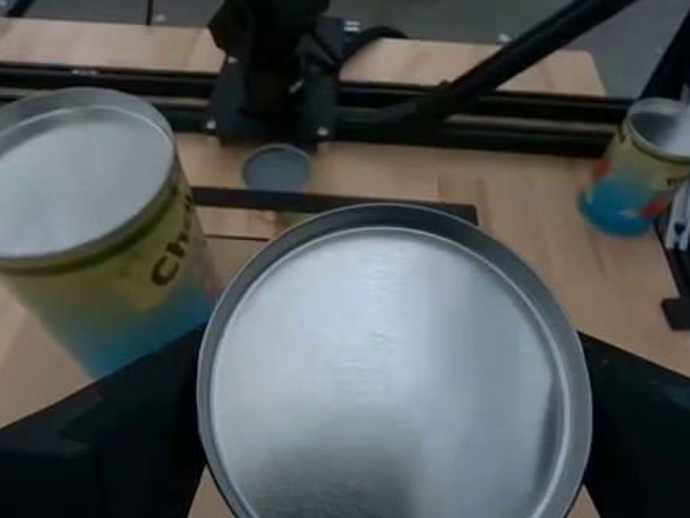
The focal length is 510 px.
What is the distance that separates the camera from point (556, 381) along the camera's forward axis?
0.096m

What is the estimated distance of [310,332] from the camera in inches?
3.90

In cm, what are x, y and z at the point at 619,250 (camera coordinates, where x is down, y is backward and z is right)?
(-0.8, -45.2, 24.5)

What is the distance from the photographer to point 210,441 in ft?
0.282

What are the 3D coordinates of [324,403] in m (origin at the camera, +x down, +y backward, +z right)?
(0.026, -0.092, -0.004)

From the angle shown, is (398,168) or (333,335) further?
(398,168)

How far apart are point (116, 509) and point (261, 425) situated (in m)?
0.030

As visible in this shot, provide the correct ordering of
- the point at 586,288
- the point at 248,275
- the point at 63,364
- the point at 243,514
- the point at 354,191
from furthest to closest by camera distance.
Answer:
the point at 354,191 > the point at 586,288 > the point at 63,364 > the point at 248,275 > the point at 243,514

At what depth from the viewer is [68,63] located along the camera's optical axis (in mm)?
582

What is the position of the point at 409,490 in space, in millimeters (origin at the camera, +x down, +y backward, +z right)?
(39, -85, 11)

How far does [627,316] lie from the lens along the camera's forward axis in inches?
16.22

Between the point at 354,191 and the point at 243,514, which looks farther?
the point at 354,191

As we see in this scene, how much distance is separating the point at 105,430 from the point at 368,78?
1.882 ft

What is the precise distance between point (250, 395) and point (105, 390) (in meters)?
0.027

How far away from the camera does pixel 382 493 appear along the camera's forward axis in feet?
0.277

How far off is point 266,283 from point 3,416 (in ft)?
1.129

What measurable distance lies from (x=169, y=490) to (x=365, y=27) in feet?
2.102

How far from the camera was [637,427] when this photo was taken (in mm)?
77

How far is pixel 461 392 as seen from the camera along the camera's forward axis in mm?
94

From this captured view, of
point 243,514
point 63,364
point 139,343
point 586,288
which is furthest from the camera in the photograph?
point 586,288

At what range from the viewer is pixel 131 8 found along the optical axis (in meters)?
2.358
